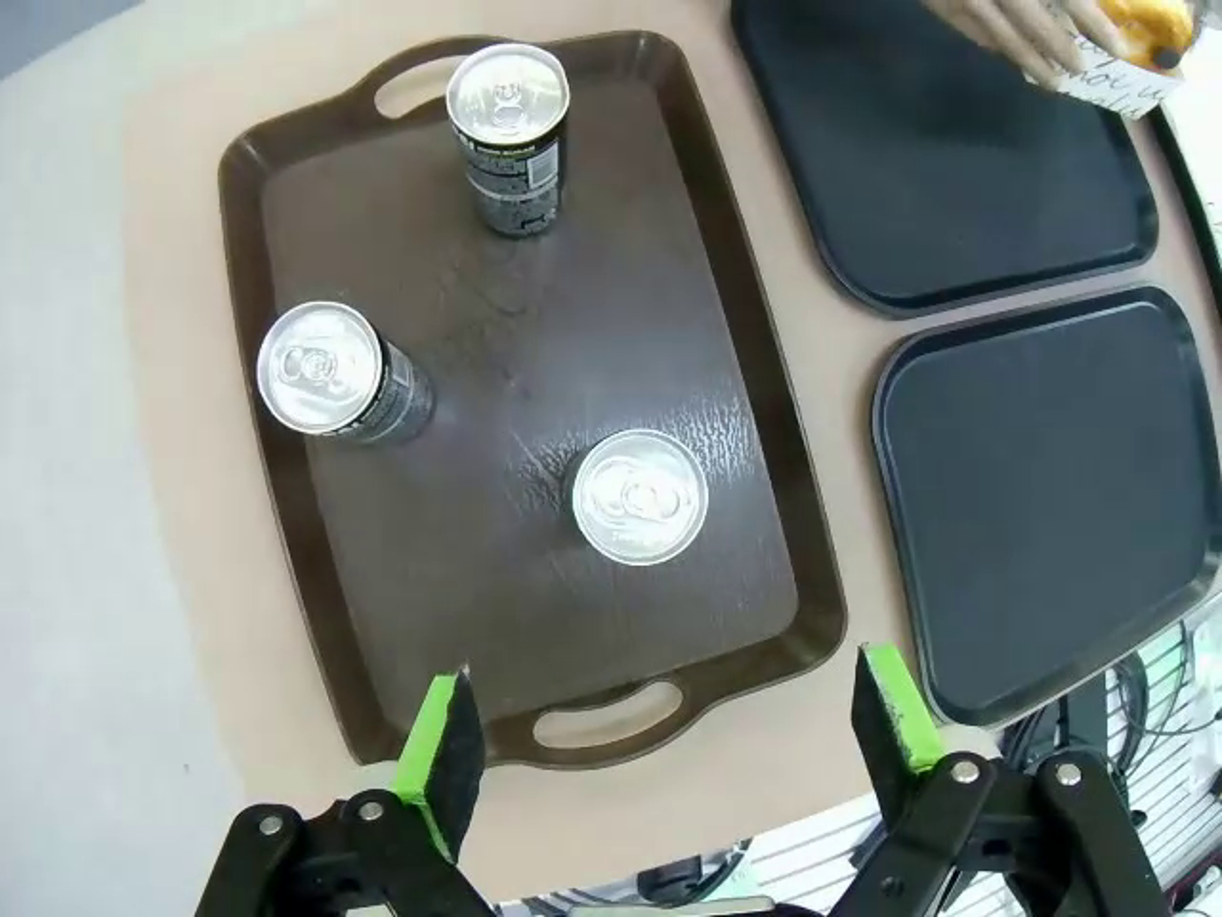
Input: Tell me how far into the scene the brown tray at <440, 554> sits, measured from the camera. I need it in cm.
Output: approximately 36.9 cm
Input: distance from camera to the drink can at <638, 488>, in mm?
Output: approximately 260 mm
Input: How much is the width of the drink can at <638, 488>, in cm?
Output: approximately 5.0 cm
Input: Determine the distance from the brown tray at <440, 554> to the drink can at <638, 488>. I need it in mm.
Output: approximately 156 mm
